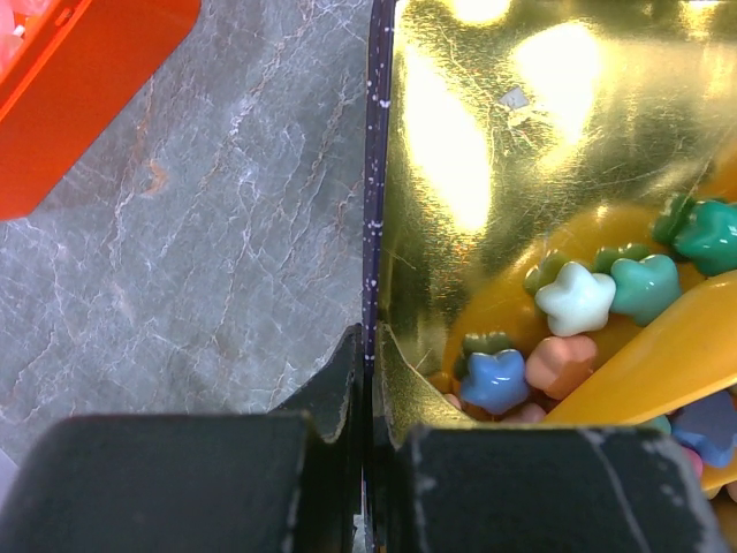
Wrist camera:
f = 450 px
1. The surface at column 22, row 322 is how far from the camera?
28.0cm
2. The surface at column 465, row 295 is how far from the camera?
18.2cm
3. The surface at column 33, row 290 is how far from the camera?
26.9cm
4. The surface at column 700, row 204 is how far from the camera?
15.8cm
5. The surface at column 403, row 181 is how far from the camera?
17.0cm
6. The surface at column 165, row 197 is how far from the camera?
22.5cm
